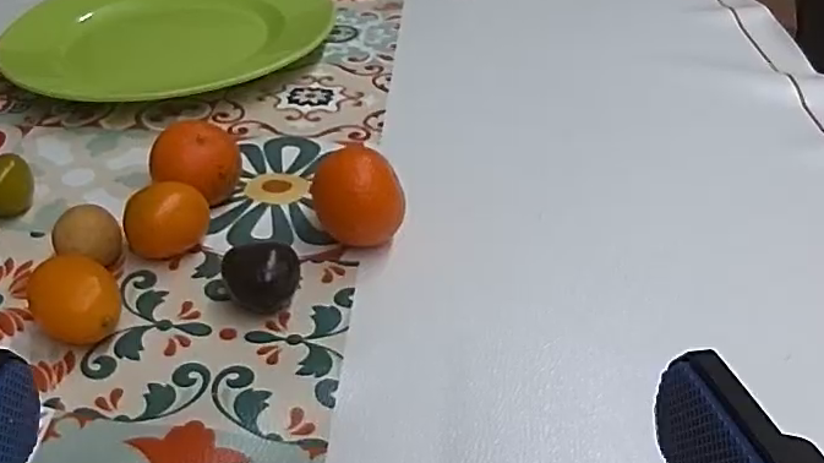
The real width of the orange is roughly 3 cm.
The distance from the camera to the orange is 28 cm.
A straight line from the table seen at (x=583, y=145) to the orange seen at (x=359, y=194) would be 14 cm long.
